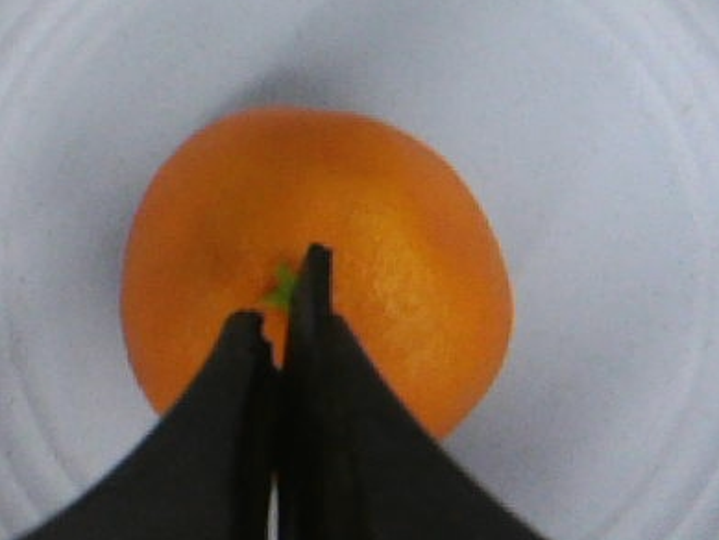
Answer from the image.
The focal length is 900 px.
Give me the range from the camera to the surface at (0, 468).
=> approx. 20.2 cm
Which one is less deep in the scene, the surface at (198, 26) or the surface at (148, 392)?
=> the surface at (148, 392)
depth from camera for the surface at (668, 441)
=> approx. 21.6 cm
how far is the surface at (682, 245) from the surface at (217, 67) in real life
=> approx. 11.7 cm
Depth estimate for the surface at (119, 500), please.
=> approx. 7.5 cm
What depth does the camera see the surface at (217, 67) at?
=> approx. 21.2 cm
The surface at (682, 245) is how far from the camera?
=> approx. 21.9 cm
